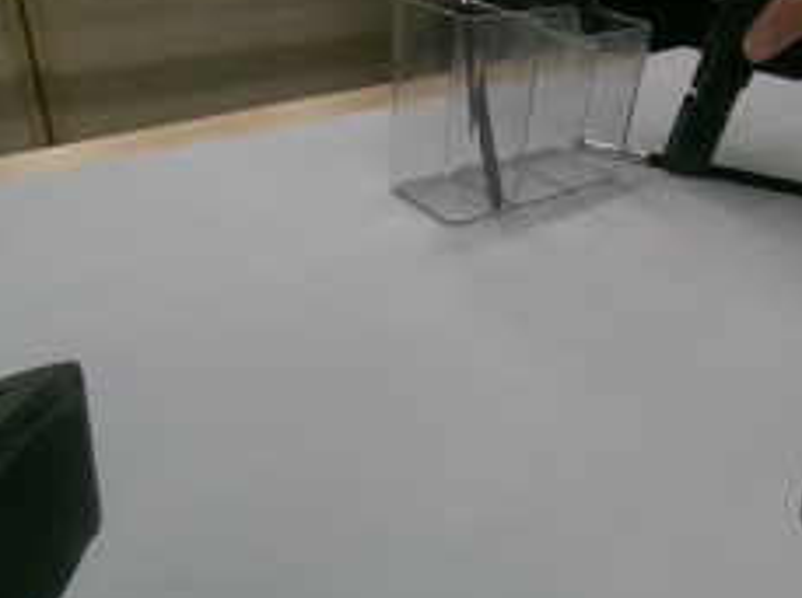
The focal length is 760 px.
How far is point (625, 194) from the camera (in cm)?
42.2
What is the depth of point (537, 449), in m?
0.25
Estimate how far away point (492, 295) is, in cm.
32.9
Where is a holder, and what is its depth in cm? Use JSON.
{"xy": [516, 61], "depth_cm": 34.6}
